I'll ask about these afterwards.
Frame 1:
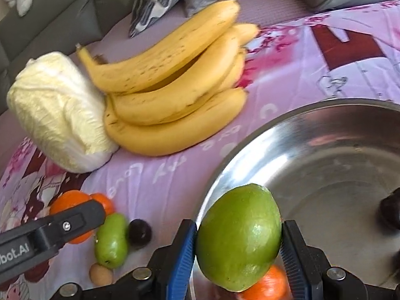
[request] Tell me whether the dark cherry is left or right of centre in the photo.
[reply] left
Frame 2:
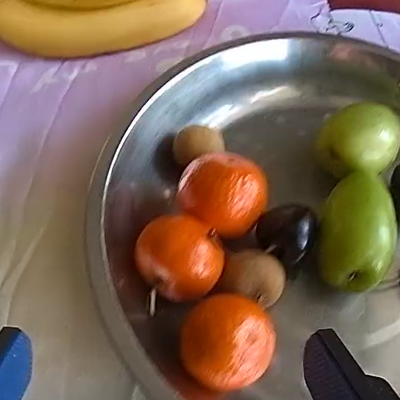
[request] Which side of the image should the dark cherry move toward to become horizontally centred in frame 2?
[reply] left
